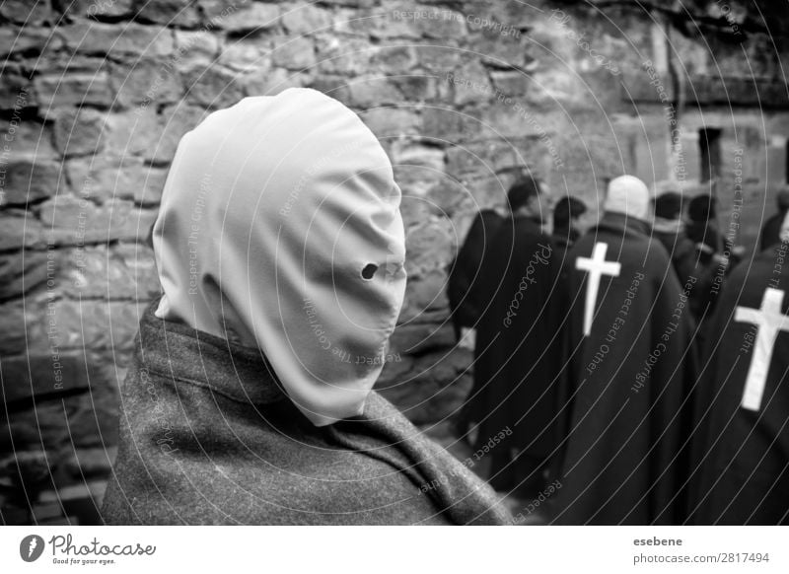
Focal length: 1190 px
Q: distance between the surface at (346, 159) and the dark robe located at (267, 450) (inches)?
roughly 10.5 inches
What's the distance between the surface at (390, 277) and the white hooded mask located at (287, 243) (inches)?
That's roughly 4.1 inches.
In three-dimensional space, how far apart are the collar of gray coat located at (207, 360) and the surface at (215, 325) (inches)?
Straight line: 1.2 inches.
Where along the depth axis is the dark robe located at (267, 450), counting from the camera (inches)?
Estimated at 41.6 inches.
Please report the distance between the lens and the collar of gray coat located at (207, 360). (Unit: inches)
The collar of gray coat located at (207, 360) sits about 40.5 inches away.
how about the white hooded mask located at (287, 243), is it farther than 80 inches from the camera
no
